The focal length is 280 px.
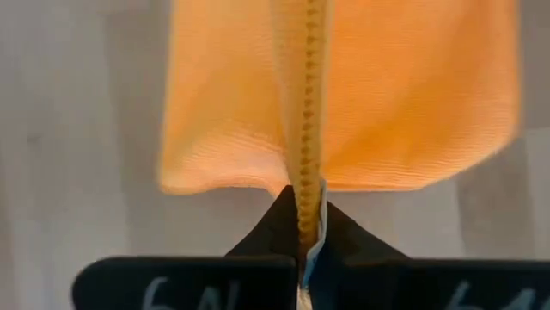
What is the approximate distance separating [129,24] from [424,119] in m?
0.216

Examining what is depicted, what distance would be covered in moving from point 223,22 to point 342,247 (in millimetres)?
158

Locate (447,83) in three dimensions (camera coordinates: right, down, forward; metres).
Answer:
(0.114, -0.046, 0.183)

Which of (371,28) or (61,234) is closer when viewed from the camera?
(371,28)

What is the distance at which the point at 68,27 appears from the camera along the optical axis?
0.201 m

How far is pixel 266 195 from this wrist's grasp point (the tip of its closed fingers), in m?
0.090

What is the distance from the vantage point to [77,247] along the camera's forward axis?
0.206 meters

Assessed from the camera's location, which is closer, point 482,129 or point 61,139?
point 482,129

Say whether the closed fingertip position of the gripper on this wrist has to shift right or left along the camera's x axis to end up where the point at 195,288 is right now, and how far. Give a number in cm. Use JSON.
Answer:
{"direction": "left", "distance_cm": 2.0}

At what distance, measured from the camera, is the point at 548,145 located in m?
0.187

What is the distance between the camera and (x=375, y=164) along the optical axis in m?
0.181

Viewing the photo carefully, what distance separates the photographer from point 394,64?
0.183 m

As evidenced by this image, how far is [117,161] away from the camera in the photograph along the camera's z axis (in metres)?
0.202

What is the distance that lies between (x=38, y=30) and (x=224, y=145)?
0.175 meters

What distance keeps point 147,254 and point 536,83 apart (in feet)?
0.971

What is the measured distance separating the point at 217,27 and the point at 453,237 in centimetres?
21.1

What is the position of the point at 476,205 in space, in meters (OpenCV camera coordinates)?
(0.140, 0.035, 0.190)

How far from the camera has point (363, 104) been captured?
185 mm

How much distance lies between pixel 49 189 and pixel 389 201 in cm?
24.8

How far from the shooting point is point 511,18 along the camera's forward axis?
17.9cm

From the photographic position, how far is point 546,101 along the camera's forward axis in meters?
0.186

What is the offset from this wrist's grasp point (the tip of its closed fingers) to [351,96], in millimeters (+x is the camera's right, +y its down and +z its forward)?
(40, -57, 75)

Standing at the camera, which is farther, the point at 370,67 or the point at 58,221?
the point at 58,221

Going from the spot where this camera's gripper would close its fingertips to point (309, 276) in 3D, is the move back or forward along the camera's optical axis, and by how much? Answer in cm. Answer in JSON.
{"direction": "back", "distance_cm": 2.5}

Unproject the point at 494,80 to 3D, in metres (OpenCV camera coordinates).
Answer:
(0.144, -0.048, 0.180)
